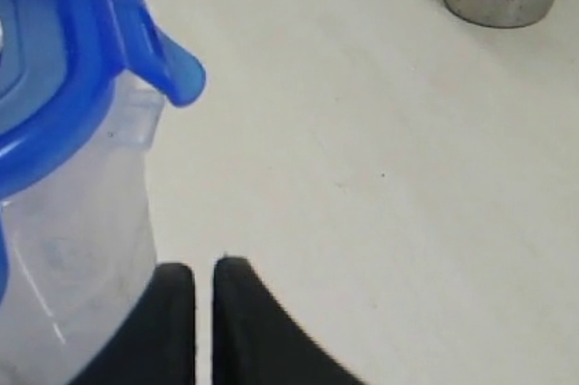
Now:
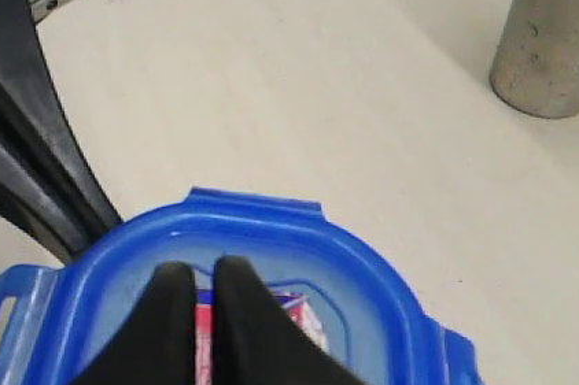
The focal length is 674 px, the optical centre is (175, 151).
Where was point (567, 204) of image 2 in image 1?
[513, 105]
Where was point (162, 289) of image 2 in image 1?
on the gripper
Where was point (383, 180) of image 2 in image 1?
[320, 91]
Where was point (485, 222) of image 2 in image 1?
[420, 124]
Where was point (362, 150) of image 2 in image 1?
[303, 65]
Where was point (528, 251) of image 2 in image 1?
[464, 149]
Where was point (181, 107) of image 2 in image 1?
hidden
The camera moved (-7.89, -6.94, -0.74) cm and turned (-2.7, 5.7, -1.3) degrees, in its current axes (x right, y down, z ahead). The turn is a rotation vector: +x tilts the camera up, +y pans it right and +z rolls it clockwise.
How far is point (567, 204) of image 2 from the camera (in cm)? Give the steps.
Match in image 1: (513, 105)
Lens distortion: small
Without the rotation = (513, 105) rotated by (2.7, -5.7, 1.3) degrees = (435, 82)
Shift in x = 435 − 567 = -132 px
Pixels from centre = 435 − 175 = 260 px
Depth = (focal length × move right − pixels from centre × move ahead) / shift = (674 × (-7.89) − 260 × (-0.74)) / (-132) = (-5317.86 − (-192.4)) / (-132) = -5125.46 / (-132) = 38.8 cm
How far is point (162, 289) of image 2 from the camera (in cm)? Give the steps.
Match in image 1: it moves with the camera, so can't triangulate
Depth ≈ 10.1 cm
